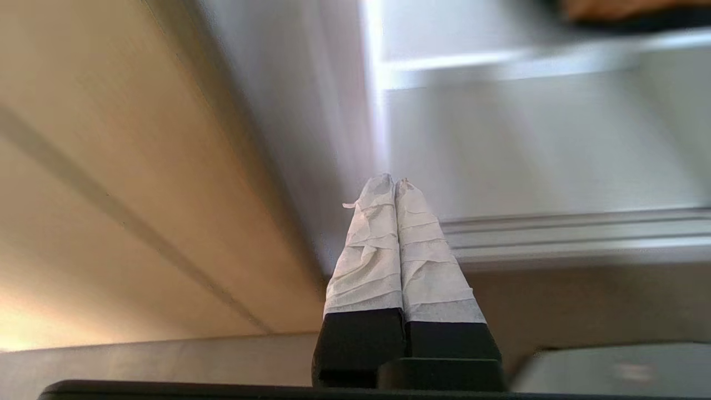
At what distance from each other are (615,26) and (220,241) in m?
0.56

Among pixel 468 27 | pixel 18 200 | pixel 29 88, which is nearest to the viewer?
pixel 29 88

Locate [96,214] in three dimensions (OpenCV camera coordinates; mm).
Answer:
(-264, 7, 372)

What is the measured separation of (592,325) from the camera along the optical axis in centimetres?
73.4

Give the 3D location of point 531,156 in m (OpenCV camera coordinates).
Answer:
(0.433, -0.123, 0.879)

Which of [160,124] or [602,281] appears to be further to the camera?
[602,281]

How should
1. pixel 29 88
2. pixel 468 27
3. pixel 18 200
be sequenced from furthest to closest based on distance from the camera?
pixel 468 27 > pixel 18 200 > pixel 29 88

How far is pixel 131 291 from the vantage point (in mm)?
552

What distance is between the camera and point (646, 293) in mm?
757

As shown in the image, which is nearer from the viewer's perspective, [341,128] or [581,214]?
[341,128]

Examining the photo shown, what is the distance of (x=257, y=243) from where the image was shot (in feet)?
1.41

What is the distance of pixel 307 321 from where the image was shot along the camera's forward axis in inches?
27.79

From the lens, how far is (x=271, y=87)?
369mm

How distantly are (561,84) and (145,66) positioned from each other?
3.434 feet

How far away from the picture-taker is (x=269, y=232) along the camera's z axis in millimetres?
409

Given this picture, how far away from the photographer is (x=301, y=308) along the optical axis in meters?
0.63

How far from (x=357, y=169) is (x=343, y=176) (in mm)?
25

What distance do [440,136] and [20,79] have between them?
2.724 ft

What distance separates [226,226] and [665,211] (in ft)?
2.94

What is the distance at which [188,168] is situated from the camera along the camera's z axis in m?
0.31

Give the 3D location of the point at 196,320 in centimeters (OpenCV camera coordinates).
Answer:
(-29.3, 21.2, 67.9)

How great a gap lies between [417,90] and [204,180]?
810mm

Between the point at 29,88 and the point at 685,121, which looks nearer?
the point at 29,88
